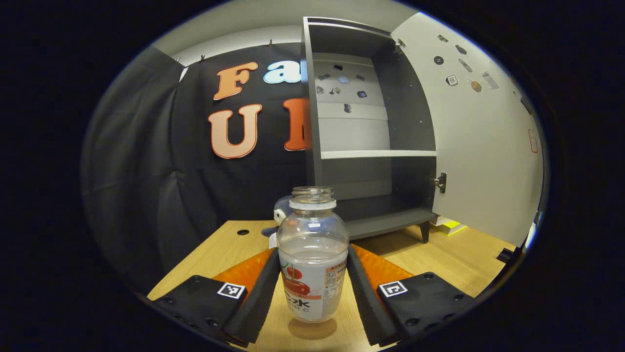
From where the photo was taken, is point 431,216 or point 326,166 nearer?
point 431,216

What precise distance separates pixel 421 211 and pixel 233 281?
1.615 feet

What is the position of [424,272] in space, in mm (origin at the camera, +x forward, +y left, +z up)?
(254, -302, -281)

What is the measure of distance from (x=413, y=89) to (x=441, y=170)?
327 mm

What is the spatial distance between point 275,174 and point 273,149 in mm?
139

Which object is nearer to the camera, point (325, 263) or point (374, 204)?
point (325, 263)

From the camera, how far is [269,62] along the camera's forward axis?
710mm

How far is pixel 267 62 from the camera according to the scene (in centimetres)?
70.9

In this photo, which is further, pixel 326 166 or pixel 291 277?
pixel 326 166

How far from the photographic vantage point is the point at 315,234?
0.114 metres

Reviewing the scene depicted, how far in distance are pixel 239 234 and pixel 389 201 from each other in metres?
0.633

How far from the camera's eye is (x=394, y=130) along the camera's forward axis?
540 mm

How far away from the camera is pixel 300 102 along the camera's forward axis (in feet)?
2.300

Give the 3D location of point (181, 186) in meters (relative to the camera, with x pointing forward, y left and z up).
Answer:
(0.659, 0.727, -0.051)

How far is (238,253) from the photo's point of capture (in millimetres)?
447

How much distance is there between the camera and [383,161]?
1.893 ft

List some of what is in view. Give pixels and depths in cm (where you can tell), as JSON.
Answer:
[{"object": "cabinet", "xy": [371, 146], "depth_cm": 59.0}, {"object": "wooden table", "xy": [454, 259]}]

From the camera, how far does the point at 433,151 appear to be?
32.0 cm
